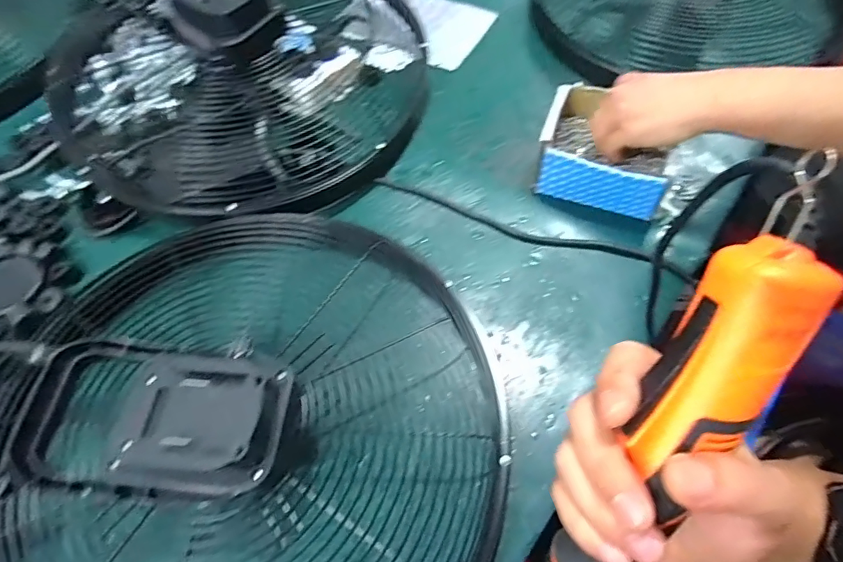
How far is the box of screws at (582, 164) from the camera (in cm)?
53.7
